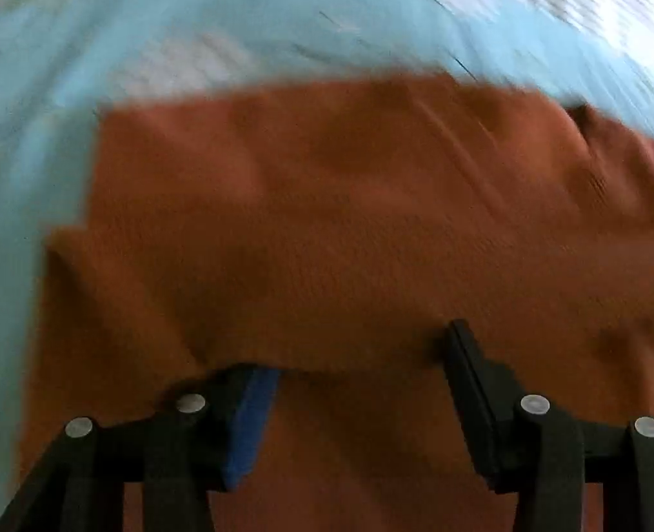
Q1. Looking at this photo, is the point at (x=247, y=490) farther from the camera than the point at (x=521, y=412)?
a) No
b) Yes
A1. b) Yes

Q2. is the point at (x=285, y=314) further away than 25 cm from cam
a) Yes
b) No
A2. b) No

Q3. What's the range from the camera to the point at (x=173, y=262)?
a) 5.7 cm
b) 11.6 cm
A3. b) 11.6 cm

